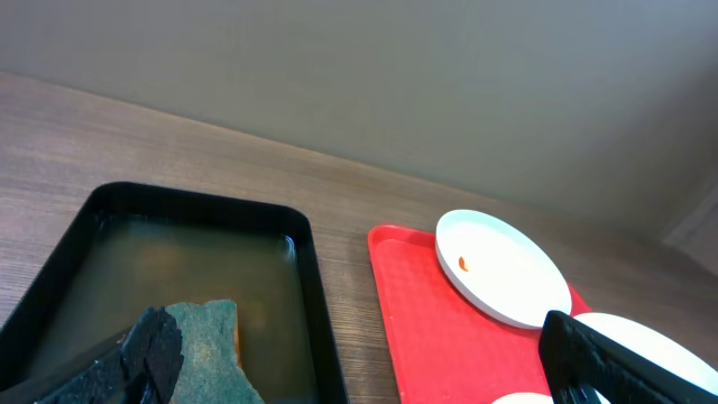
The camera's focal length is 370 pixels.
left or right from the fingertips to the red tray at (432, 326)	Right.
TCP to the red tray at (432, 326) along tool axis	19.7 cm.
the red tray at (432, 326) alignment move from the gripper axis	7.1 cm right; 19.3 cm down.
